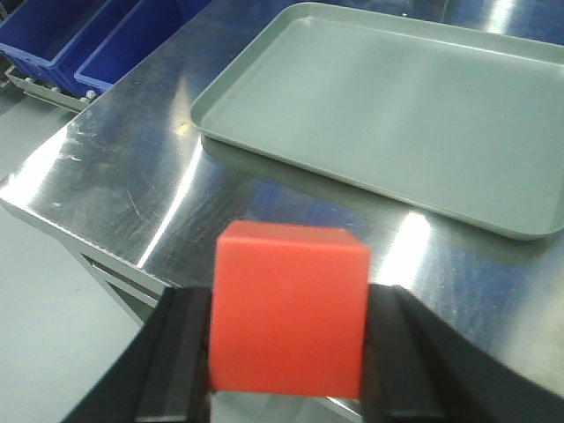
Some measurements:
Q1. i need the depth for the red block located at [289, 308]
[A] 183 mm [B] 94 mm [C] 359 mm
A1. [B]

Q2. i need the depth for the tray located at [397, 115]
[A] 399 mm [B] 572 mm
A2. [A]

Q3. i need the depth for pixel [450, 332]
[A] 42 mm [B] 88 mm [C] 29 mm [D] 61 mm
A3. [B]

